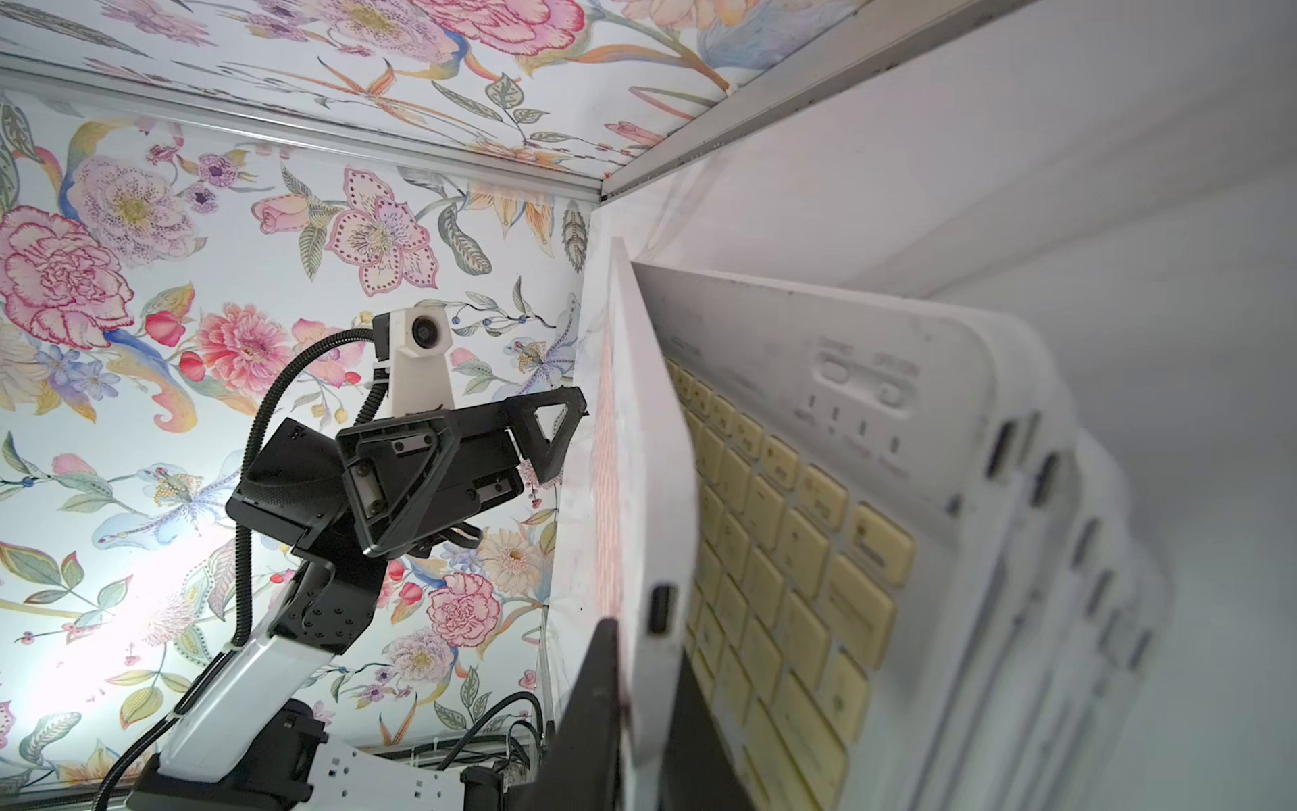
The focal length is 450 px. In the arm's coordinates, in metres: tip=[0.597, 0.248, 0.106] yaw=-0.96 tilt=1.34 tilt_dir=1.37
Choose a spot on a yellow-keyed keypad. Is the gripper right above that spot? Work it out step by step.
Yellow-keyed keypad: at (792, 555)
Going straight down, the gripper lands at: (794, 639)
Error right in the picture ≈ 0.004 m
Error up in the picture ≈ 0.018 m
Picture right, in the arm's axes = (cos(yaw), sin(yaw)) = (cos(-0.96), sin(-0.96)) = (0.574, -0.819)
Picture up, in the arm's axes = (-sin(yaw), cos(yaw)) = (0.819, 0.574)
Move = error right × picture right + error up × picture up = 0.004 × (0.574, -0.819) + 0.018 × (0.819, 0.574) = (0.017, 0.007) m
New position = tip + move = (0.597, 0.248) + (0.017, 0.007) = (0.614, 0.255) m
Length of the move = √(0.017² + 0.007²) = 0.018 m
Lined up (within 0.02 m)? 0.018 < 0.02, so yes
